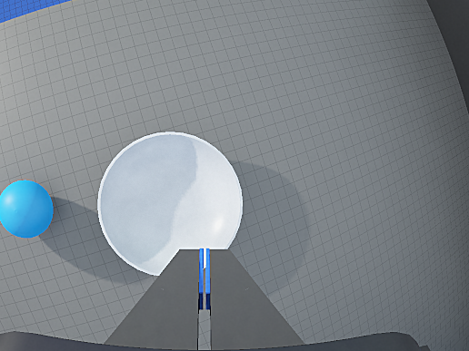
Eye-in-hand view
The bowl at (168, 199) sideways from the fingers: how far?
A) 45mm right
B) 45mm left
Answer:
B
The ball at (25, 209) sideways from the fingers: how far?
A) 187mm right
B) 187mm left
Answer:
B
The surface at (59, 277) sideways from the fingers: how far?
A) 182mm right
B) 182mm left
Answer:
B
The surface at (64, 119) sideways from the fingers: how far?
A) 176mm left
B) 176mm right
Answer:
A
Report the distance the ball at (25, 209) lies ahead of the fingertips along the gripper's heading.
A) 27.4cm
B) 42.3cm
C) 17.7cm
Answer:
C
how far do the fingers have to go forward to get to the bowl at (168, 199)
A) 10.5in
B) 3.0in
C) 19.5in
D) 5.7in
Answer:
A
